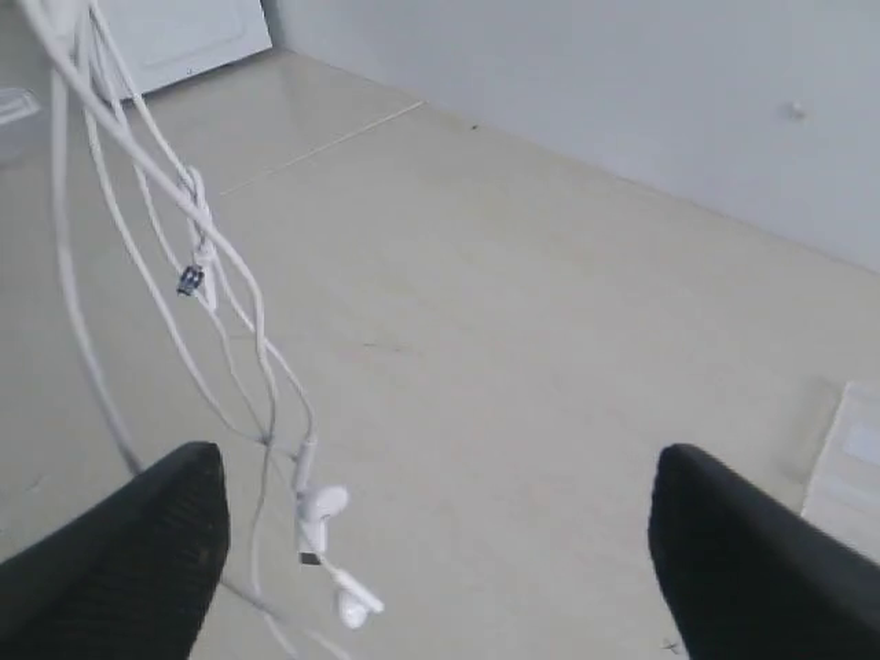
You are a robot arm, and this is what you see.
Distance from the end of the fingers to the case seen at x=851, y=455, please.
16.9 inches

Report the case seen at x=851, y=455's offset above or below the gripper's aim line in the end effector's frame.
6.9 inches down

